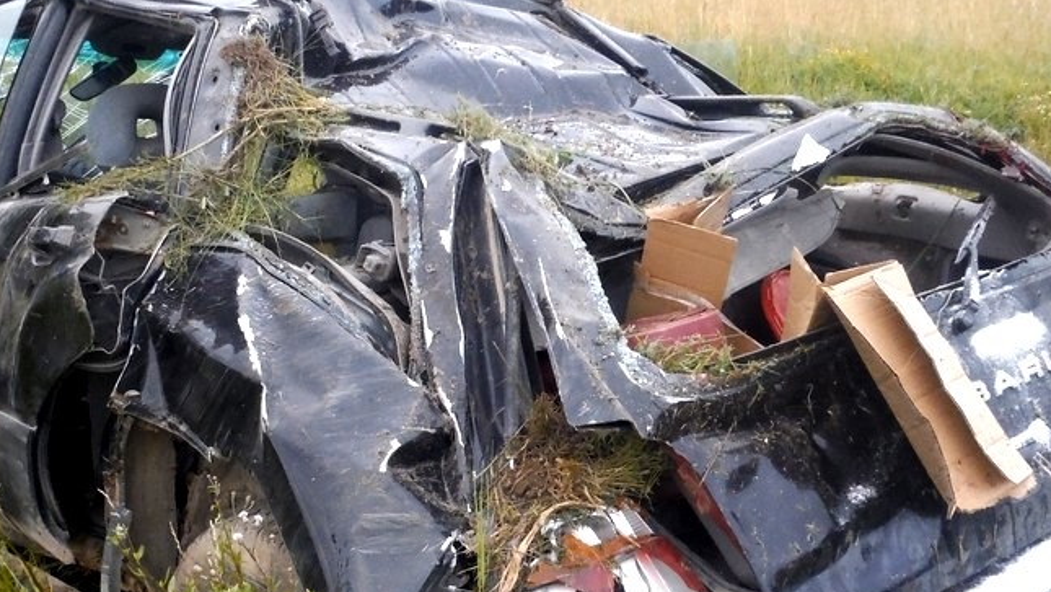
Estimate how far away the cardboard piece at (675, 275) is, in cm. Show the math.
Edge pixels: (658, 218), (636, 321)
Real size ≈ 21.9 cm
Size in the image = √((658 - 636)² + (321 - 218)²) = 105 px
Focal length ≈ 1170 px
Depth = focal length × real size / size in the image = 1170 × 21.9 / 105 = 244.0 cm
